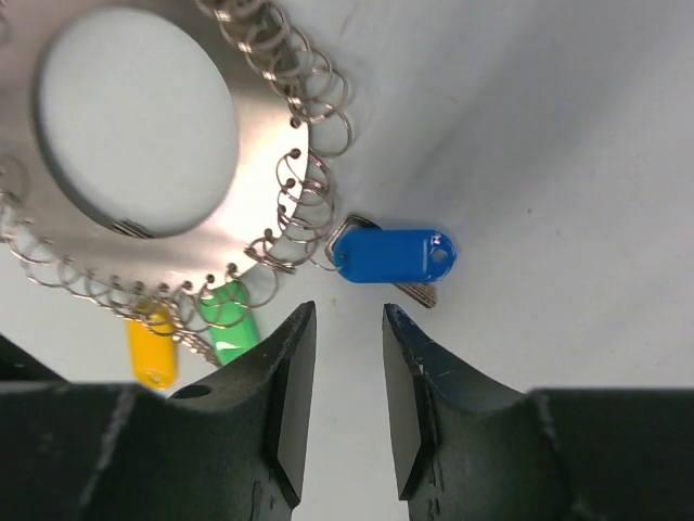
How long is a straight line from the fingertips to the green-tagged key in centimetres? 8
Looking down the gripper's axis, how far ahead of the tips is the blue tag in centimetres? 3
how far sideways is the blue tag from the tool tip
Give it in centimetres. right 1
